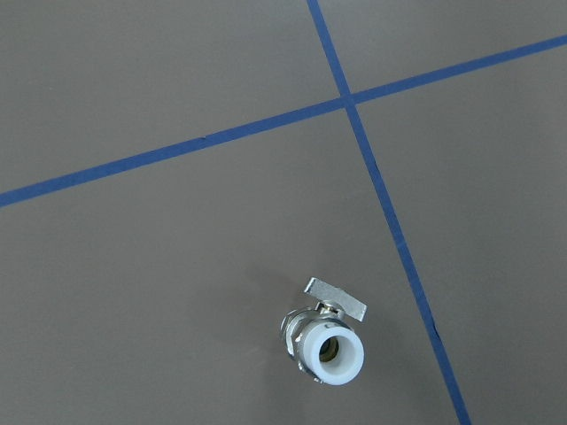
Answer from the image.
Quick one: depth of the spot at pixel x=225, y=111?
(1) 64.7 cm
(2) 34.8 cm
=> 2
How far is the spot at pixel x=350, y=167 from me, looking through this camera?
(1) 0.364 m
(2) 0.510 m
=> 1
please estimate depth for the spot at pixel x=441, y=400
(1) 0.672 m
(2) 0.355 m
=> 2
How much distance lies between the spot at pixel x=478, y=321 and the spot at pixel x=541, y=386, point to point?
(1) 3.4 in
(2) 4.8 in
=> 1
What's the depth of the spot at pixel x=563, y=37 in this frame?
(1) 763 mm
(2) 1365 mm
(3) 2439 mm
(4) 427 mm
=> 4
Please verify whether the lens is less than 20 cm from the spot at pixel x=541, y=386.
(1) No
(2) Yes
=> 1
